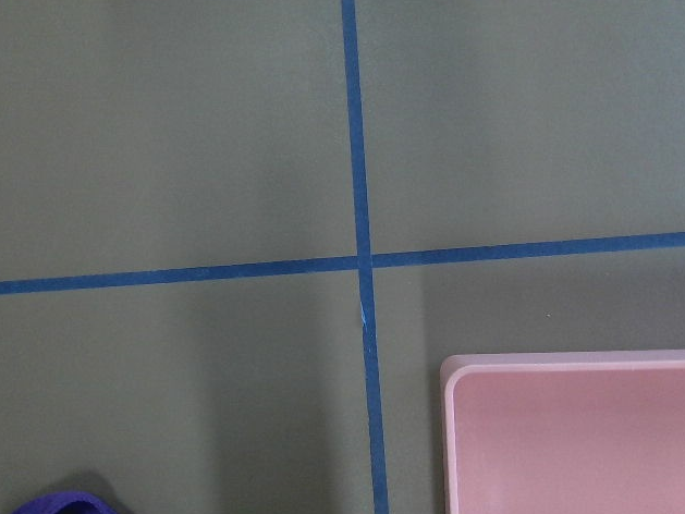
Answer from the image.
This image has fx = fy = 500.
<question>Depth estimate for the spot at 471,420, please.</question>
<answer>That's 14.0 inches.</answer>
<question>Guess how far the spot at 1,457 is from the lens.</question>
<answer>15.0 inches or so.</answer>
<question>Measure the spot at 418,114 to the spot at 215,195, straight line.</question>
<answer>It comes to 6.4 inches.</answer>
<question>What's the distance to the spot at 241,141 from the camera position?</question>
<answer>Roughly 14.9 inches from the viewpoint.</answer>
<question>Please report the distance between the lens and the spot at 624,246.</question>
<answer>Its depth is about 14.1 inches.</answer>
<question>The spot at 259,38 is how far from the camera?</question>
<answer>14.9 inches or so.</answer>
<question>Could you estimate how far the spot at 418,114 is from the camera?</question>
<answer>The camera is 14.6 inches from the spot at 418,114.</answer>
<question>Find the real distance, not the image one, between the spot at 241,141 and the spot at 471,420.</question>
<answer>10.4 inches</answer>
